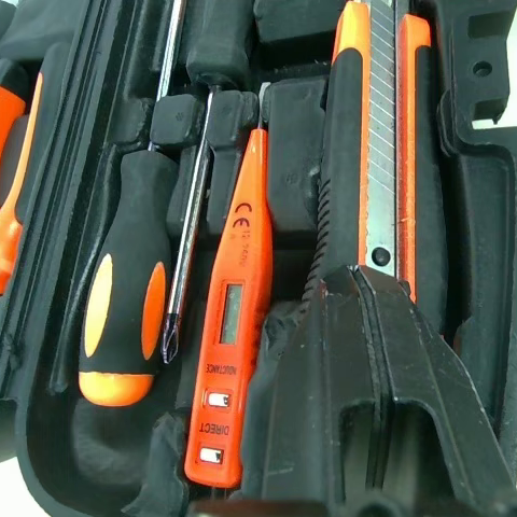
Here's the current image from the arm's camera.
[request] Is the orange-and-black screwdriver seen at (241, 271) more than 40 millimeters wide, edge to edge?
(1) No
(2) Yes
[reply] (1)
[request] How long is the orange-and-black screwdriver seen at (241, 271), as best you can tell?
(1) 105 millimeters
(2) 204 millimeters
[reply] (1)
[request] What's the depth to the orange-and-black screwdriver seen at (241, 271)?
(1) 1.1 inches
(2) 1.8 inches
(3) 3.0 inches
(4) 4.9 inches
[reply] (4)
